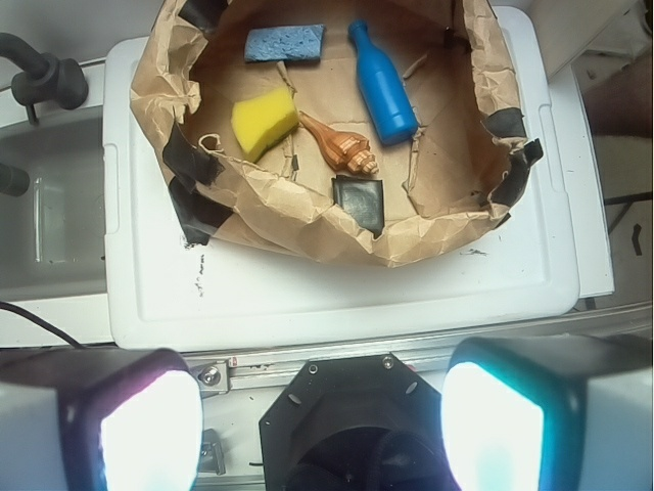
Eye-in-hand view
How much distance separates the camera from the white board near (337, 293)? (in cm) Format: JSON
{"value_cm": 28.9}
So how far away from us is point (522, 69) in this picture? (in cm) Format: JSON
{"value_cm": 30.0}
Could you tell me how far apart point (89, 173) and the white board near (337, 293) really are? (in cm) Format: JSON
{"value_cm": 25.8}
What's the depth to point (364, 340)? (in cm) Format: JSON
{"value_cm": 28.8}
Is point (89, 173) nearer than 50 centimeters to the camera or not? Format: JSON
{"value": true}
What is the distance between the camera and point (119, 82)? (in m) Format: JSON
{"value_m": 0.311}
